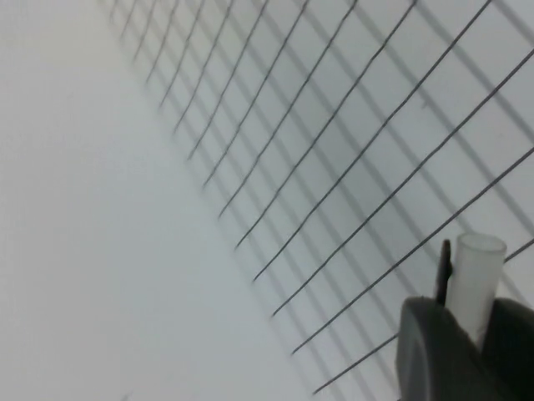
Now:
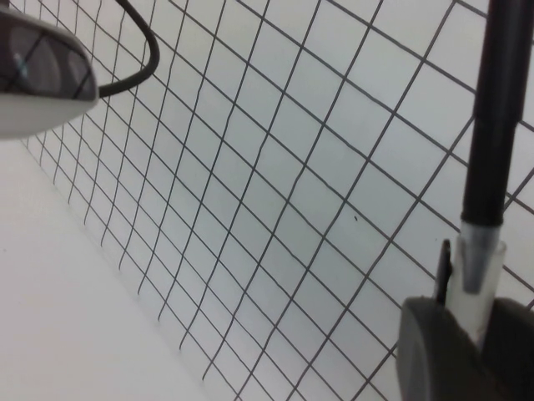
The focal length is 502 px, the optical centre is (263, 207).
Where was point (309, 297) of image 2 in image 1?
[353, 182]
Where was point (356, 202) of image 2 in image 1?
[425, 90]
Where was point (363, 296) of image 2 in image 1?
[410, 186]
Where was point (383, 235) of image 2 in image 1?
[448, 124]
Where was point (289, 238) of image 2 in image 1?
[345, 121]
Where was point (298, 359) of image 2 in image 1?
[330, 240]
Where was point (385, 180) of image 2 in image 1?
[462, 69]
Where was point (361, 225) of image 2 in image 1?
[425, 115]
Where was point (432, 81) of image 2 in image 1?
out of view
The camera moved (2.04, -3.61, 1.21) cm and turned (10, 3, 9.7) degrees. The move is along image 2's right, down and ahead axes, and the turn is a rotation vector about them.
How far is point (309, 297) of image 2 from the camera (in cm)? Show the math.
In image 1: (353, 182)
Lens distortion: small
With the camera's turn undone = (353, 182) rotated by (-10, -3, -9.7) degrees = (328, 257)
Shift in y = 257 - 297 = -40 px
Pixels from centre = 257 - 207 = 50 px
Depth = (focal length * move down - pixels from centre * move ahead) / shift = (502 * (-3.61) - 50 * 1.21) / (-40) = (-1812.22 - 60.5) / (-40) = -1872.72 / (-40) = 46.8 cm
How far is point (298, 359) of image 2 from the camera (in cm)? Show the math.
In image 1: (330, 240)
Lens distortion: small
With the camera's turn undone = (330, 240) rotated by (-10, -3, -9.7) degrees = (317, 319)
Shift in y = 319 - 359 = -40 px
Pixels from centre = 319 - 207 = 112 px
Depth = (focal length * move down - pixels from centre * move ahead) / shift = (502 * (-3.61) - 112 * 1.21) / (-40) = (-1812.22 - 135.52) / (-40) = -1947.74 / (-40) = 48.7 cm
